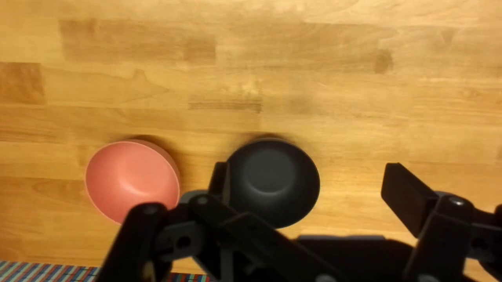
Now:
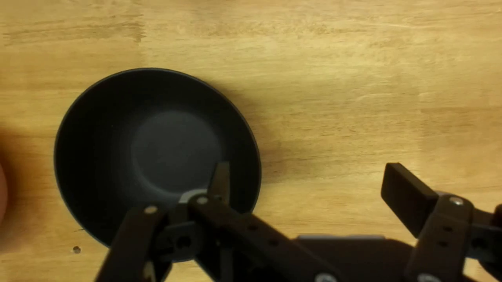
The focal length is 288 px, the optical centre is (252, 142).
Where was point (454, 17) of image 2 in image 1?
[433, 115]
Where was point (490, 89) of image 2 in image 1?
[450, 154]
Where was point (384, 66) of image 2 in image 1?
[391, 137]
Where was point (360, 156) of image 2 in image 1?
[371, 182]
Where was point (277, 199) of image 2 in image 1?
[321, 200]
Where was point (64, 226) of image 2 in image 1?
hidden
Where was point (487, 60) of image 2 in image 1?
[450, 138]
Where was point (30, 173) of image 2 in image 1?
[188, 174]
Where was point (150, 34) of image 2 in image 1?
[265, 110]
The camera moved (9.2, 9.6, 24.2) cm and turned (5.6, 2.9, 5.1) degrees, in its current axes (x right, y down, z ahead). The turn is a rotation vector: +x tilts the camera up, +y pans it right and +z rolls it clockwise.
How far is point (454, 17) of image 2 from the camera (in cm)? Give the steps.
In image 1: (433, 115)
Lens distortion: small
With the camera's turn undone = (433, 115) rotated by (-5.6, -2.9, -5.1) degrees = (410, 129)
Parallax in y = 129 − 17 = 112 px
Pixels from centre = 129 − 142 = -13 px
Depth = (focal length × move down − pixels from centre × move ahead) / parallax = (288 × 9.6 − (-13) × 24.2) / 112 = (2764.8 − (-314.6)) / 112 = 3079.4 / 112 = 27.5 cm
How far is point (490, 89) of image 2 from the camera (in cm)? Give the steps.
In image 1: (450, 154)
Lens distortion: small
With the camera's turn undone = (450, 154) rotated by (-5.6, -2.9, -5.1) degrees = (432, 165)
Parallax in y = 165 − 89 = 76 px
Pixels from centre = 165 − 142 = 23 px
Depth = (focal length × move down − pixels from centre × move ahead) / parallax = (288 × 9.6 − 23 × 24.2) / 76 = (2764.8 − 556.6) / 76 = 2208.2 / 76 = 29.1 cm
